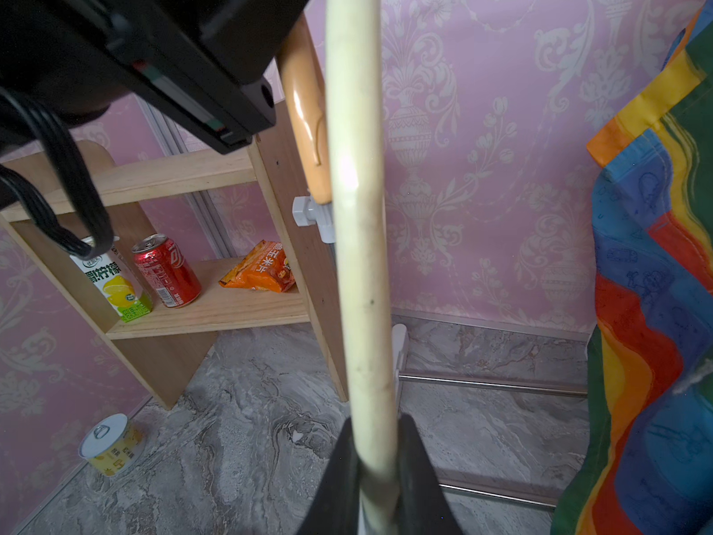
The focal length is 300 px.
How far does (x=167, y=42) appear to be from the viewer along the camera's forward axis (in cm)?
7.6

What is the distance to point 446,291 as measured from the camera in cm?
68.4

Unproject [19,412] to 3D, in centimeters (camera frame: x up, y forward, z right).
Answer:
(-24.4, 58.6, -60.5)

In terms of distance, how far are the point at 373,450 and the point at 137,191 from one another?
438mm

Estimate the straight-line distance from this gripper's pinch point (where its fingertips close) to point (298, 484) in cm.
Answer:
48.9

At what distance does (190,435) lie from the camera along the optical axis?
60.6 cm

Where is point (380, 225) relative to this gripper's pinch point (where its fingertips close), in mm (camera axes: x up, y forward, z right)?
(58, -29, -1)

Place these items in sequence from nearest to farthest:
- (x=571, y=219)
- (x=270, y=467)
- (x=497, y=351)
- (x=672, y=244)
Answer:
(x=672, y=244)
(x=571, y=219)
(x=270, y=467)
(x=497, y=351)

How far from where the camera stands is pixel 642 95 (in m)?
0.206

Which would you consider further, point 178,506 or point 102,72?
point 178,506

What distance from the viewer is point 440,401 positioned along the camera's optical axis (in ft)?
1.773

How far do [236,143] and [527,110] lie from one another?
18.69 inches

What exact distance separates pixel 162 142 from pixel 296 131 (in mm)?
832

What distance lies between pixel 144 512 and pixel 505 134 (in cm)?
81.3

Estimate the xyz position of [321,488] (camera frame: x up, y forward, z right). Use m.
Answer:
(-0.046, 0.068, -0.007)

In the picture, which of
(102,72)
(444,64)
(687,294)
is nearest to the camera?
(102,72)

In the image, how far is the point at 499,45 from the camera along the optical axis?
407 millimetres

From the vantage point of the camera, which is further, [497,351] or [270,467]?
[497,351]

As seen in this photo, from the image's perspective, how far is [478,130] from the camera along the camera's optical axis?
47.6cm

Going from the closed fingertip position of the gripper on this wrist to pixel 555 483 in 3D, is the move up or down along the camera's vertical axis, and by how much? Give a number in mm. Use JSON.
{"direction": "down", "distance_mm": 233}

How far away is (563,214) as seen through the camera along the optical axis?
49.1 centimetres

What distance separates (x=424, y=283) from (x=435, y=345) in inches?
5.30

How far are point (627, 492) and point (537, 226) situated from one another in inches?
16.44

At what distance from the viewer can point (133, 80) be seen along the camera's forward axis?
8.5 centimetres

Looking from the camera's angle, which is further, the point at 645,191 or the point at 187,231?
the point at 187,231

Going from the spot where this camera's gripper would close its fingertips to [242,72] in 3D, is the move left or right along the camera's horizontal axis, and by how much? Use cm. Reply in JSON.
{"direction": "left", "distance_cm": 4.0}

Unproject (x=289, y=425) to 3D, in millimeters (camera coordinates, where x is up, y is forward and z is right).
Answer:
(-275, 575, -122)
